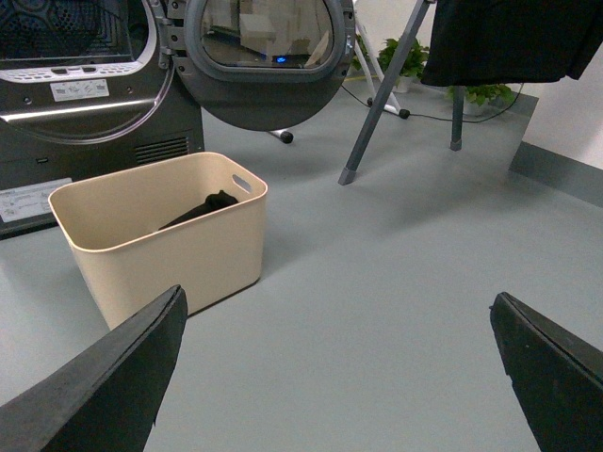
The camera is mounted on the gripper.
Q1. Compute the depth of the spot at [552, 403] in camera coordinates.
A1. Roughly 0.079 meters.

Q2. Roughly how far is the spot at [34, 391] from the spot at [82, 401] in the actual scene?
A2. 0.010 meters

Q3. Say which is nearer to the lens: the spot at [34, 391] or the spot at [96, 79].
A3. That's the spot at [34, 391].

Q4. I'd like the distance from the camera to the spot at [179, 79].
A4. Approximately 1.017 meters.

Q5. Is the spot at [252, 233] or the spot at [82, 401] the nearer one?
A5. The spot at [82, 401] is nearer the lens.

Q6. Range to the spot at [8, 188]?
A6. About 0.912 meters from the camera.

